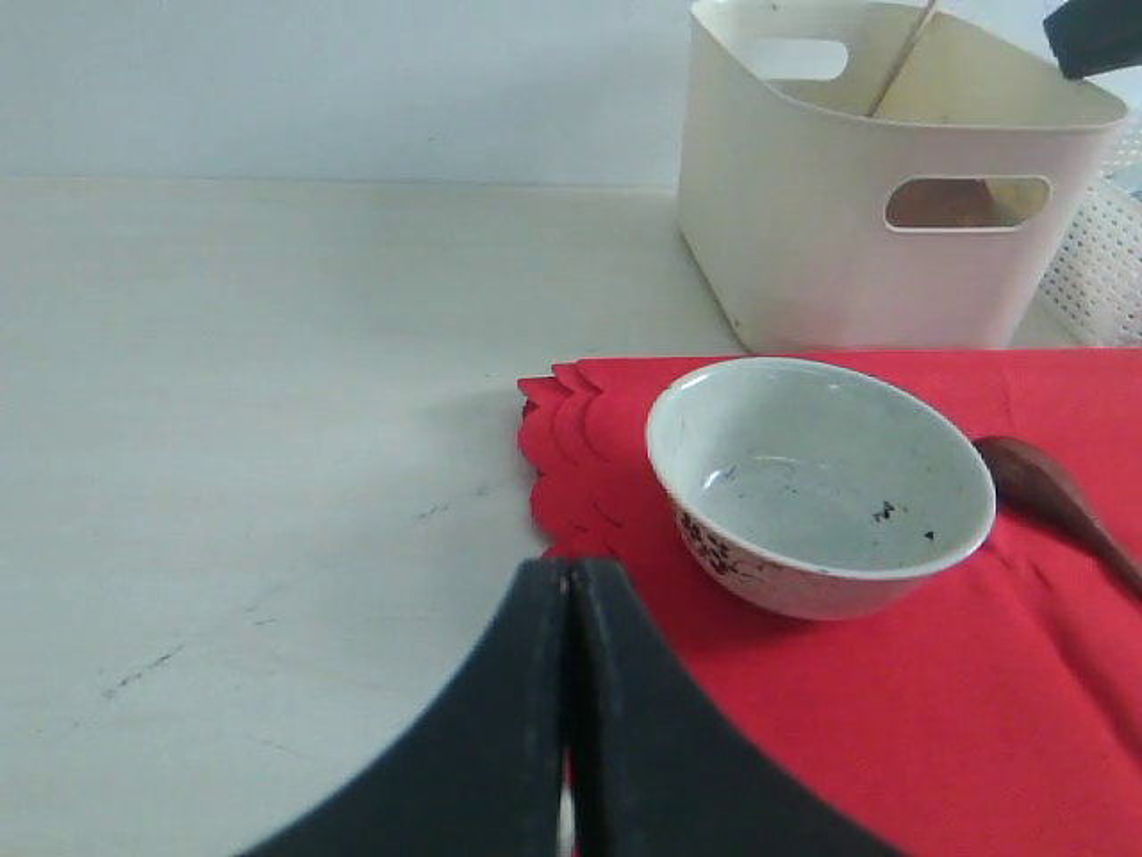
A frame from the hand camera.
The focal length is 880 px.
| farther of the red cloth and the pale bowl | pale bowl |
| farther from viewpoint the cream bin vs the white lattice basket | white lattice basket |
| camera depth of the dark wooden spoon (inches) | 14.9 |
